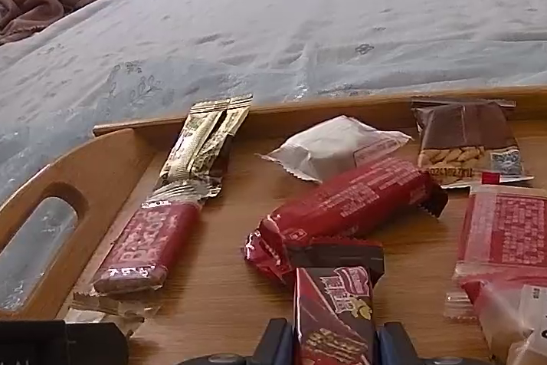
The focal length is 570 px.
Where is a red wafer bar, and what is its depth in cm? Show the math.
Position in the image: (349, 205)
Edge pixels: (246, 259), (429, 176)
Span in pixels = sqrt((429 - 246)^2 + (259 - 176)^2) = 201 px
Physical span ≈ 8.0 cm
Depth = focal length * physical span / span in pixels = 570 * 8.0 / 201 = 22.7 cm
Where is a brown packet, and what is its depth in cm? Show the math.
Position in the image: (468, 139)
Edge pixels: (421, 145), (513, 137)
Span in pixels = sqrt((513 - 421)^2 + (145 - 137)^2) = 92 px
Physical span ≈ 4.5 cm
Depth = focal length * physical span / span in pixels = 570 * 4.5 / 92 = 27.9 cm
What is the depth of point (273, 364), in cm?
10.5
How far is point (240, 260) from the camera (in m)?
0.23
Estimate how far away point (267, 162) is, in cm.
29.1
